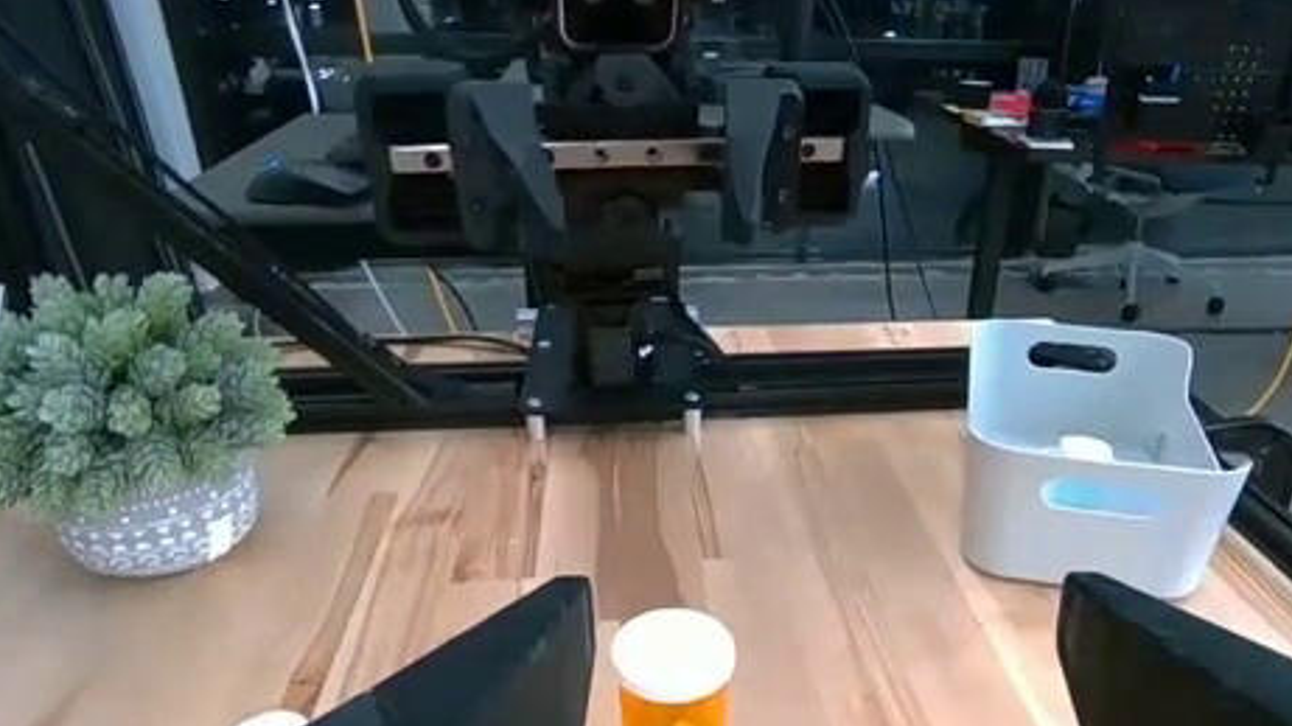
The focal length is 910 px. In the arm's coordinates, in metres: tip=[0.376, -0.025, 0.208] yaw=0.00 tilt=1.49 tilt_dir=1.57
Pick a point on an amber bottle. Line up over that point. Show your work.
Amber bottle: at (674, 707)
Spot straight below the gripper: below the image
Offset right in the image: about -0.036 m
Offset up in the image: about 0.161 m
Image right, in the arm's axes = (cos(yaw), sin(yaw)) = (cos(0.00), sin(0.00)) = (1.000, 0.000)
Image up, in the arm's axes = (-sin(yaw), cos(yaw)) = (0.000, 1.000)
Move = offset right * image right + offset up * image up = -0.036 * (1.000, 0.000) + 0.161 * (0.000, 1.000) = (-0.036, 0.161) m
Target = tip + move = (0.376, -0.025) + (-0.036, 0.161) = (0.340, 0.136) m
Distance to move = sqrt((-0.036)^2 + 0.161^2) = 0.165 m
Lined up to begin with (within 0.02 m)? 0.165 >= 0.02, so no
